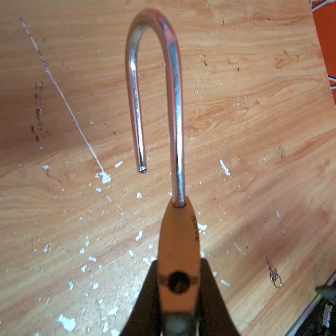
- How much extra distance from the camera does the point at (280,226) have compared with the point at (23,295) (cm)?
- 14.5 cm
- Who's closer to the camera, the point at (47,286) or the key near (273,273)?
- the point at (47,286)
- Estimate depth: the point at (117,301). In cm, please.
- 22.1 cm
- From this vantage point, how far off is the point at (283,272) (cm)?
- 32.9 cm
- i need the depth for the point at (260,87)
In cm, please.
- 33.0 cm
